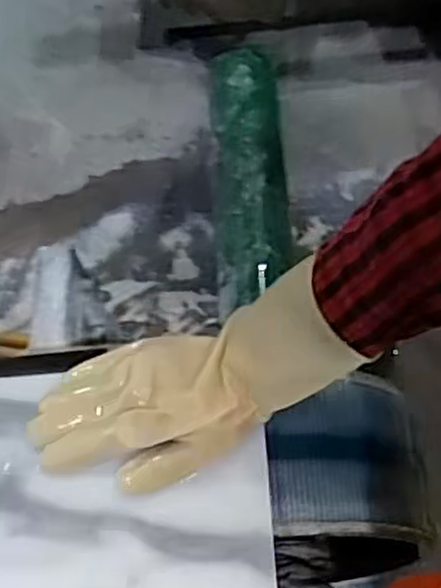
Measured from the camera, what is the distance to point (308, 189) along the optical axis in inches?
65.45

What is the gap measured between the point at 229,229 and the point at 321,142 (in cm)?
102.0

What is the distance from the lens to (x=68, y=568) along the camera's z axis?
21.18 inches

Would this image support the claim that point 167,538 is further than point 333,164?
No

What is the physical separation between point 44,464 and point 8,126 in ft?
4.332

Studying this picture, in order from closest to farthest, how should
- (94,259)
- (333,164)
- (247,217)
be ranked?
(247,217)
(94,259)
(333,164)

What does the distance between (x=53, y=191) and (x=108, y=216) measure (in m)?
0.156

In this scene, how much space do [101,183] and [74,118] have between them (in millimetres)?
173

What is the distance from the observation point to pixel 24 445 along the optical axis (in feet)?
1.900

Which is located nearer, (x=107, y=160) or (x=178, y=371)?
(x=178, y=371)

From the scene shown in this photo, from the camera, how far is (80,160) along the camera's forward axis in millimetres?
1708

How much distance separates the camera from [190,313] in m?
1.514

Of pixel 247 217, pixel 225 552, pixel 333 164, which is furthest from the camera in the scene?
pixel 333 164

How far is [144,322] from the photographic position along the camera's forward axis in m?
1.504

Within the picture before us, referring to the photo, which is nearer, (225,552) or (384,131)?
(225,552)

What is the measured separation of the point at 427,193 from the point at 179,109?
147.0 centimetres

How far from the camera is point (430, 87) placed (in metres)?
1.789

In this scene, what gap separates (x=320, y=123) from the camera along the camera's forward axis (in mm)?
1758

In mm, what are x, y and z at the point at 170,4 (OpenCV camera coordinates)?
(-113, -660, 1726)

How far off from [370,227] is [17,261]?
126.4 centimetres

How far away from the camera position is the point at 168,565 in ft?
1.741

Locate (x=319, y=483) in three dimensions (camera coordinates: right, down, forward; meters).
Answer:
(0.076, 0.145, 0.570)

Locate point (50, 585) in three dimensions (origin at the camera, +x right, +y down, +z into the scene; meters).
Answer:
(-0.121, 0.208, 0.534)
